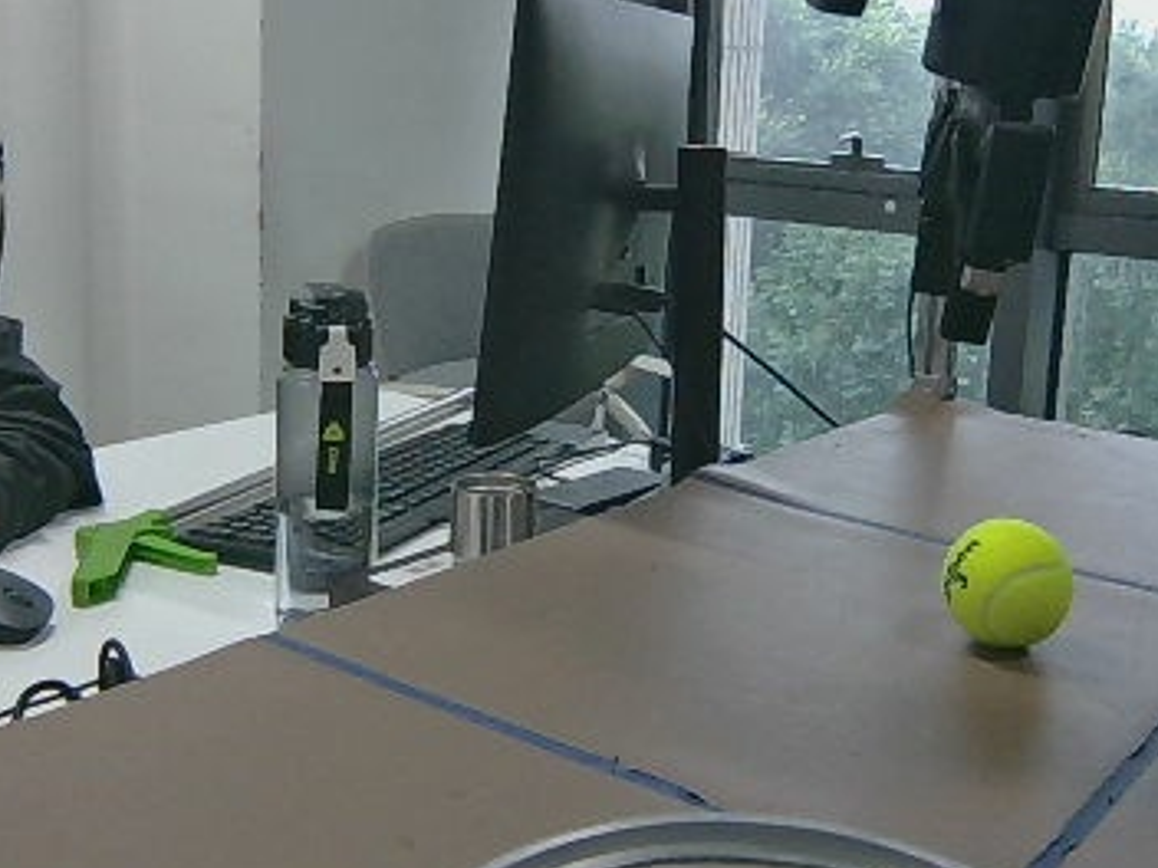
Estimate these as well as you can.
<question>The ball: how wide? Tell me briefly.</question>
<answer>It's about 6cm across.</answer>
<question>How far is the ball from where the picture was taken? Tell me briefly.</question>
<answer>The camera is 79cm from the ball.</answer>
